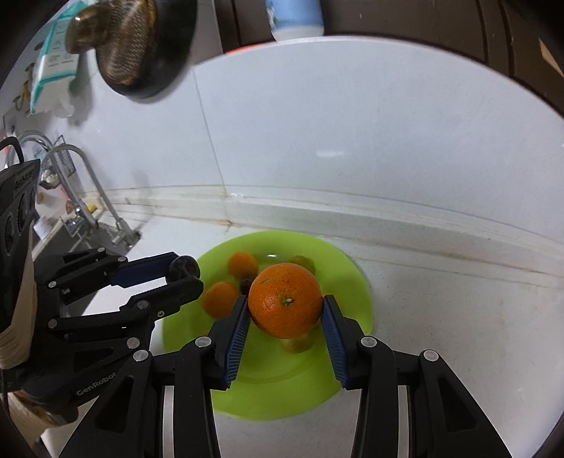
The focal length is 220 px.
closer one? the steel faucet at column 103, row 194 / the dark fruit at column 184, row 266
Answer: dark fruit
Range to the spot at column 194, row 175? Report lengths in meters.
Answer: 0.312
What is the distance between the large orange at column 286, row 305 and the steel faucet at column 103, row 194, measured point to point? Report lengths in meters.
Answer: 0.391
i need the depth for the spot at column 292, row 109
Report lengths in meters.
Answer: 0.199
What's the range from the camera to the large orange at column 286, row 305? Report lengths in meters.
Answer: 0.100
Give me the range from the camera to the spot at column 130, row 136. Report lengths in meters.
Answer: 0.290
Give me the range from the camera to the spot at column 272, row 396. Report lengths in meters.
Answer: 0.145
Estimate the camera's range to the spot at column 366, row 122. Report lengths in meters.
Answer: 0.184
